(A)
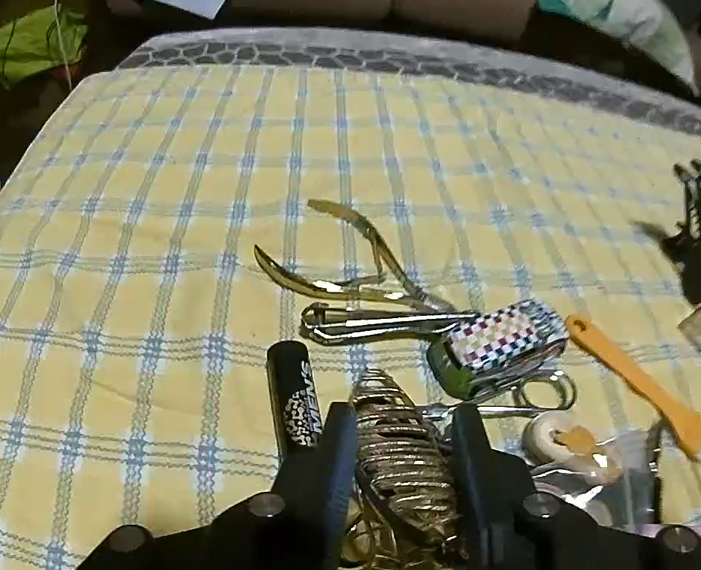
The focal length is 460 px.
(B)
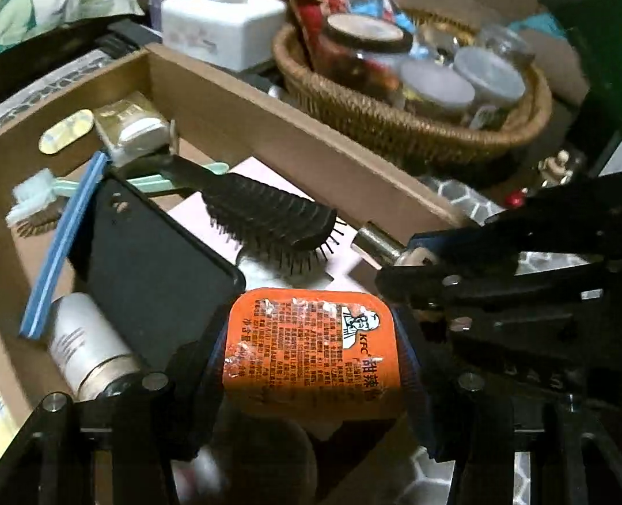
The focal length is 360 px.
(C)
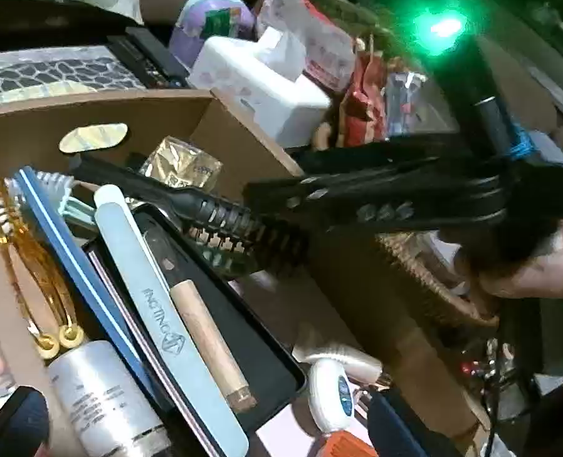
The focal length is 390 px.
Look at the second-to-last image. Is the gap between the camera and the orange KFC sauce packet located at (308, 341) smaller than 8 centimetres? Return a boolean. False
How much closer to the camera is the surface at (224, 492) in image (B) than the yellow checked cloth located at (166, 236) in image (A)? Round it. 9 centimetres
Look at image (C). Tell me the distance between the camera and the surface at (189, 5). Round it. Roughly 54 centimetres
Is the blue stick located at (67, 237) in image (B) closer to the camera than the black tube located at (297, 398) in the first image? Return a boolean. False
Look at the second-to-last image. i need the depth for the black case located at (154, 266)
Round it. Roughly 19 centimetres
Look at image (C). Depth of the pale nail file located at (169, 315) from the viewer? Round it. Roughly 20 centimetres
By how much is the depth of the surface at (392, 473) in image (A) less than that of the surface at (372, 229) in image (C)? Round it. 3 centimetres
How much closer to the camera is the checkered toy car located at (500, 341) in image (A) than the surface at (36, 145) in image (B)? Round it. 7 centimetres
